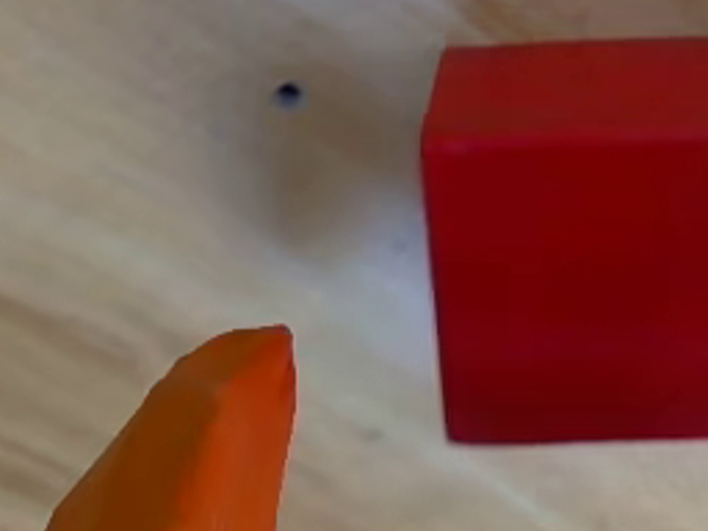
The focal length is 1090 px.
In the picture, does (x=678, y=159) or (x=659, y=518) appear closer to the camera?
(x=678, y=159)

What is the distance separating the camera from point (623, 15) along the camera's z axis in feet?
0.481

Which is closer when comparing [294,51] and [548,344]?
[548,344]

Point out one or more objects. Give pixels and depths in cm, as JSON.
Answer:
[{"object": "red cube", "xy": [604, 239], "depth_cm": 11.8}]

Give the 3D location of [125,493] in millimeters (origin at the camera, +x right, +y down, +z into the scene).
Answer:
(-21, 21, 105)

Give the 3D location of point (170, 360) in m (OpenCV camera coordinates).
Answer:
(-0.029, 0.015, 0.182)

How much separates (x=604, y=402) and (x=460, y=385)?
0.017 metres

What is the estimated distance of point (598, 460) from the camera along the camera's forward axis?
18.0 cm

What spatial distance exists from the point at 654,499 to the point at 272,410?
0.278 ft

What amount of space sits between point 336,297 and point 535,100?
58 millimetres

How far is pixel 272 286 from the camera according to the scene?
173 millimetres

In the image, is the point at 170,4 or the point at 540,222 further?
the point at 170,4

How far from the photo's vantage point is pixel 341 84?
157mm

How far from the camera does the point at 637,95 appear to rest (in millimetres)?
124

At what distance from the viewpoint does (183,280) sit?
6.89 inches

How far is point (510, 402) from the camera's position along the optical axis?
129 mm

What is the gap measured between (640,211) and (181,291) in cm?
8.4

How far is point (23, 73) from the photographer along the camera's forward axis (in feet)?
0.536
